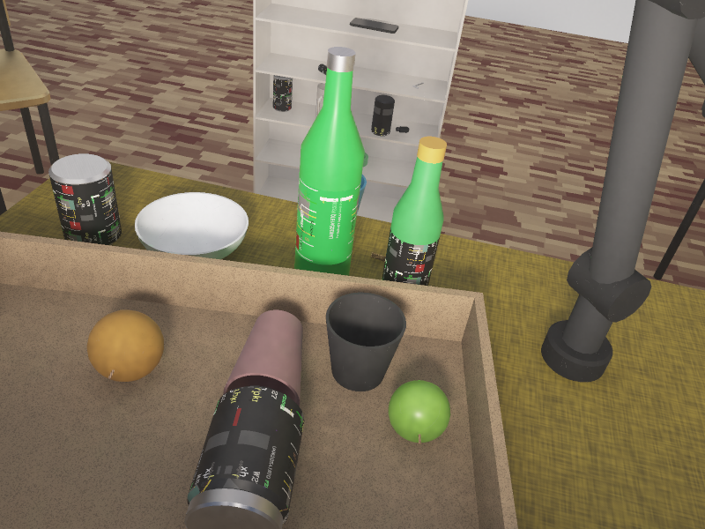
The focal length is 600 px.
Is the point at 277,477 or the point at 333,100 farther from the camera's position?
the point at 333,100

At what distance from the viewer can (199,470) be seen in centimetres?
49.4

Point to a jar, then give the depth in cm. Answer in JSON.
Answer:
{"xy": [247, 462], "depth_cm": 48.5}

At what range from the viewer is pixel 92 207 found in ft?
2.524

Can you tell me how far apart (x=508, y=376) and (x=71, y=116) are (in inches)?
99.19

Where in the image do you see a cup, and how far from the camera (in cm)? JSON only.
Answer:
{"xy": [365, 329], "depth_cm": 68.9}

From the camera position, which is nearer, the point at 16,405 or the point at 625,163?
the point at 625,163

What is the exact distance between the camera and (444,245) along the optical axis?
2.967ft

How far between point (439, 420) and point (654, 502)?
22.9 centimetres

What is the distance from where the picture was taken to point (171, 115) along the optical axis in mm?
2752

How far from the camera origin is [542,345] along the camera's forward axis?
74.2 cm

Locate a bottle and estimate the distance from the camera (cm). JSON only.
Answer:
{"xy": [417, 219], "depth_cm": 68.2}

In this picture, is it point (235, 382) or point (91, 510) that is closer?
point (91, 510)

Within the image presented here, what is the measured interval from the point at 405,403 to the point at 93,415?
31.2 cm

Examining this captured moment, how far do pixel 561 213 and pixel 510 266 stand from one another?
1.665 meters

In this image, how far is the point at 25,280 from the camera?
734mm

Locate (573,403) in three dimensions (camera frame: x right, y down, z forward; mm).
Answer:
(251, 158, 685)

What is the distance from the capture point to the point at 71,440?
0.579m

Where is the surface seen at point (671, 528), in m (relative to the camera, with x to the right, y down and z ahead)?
(0.304, 0.252, 0.574)

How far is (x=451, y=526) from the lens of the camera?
549 millimetres
